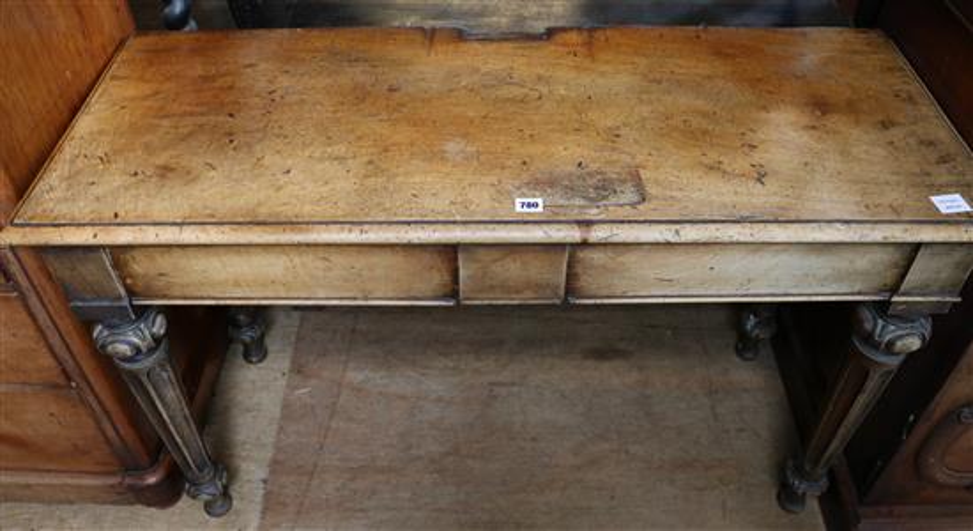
What's your best estimate of how long the drawer front at pixel (x=735, y=269) is? Reply in plain English.
Answer:
Roughly 42cm at its longest.
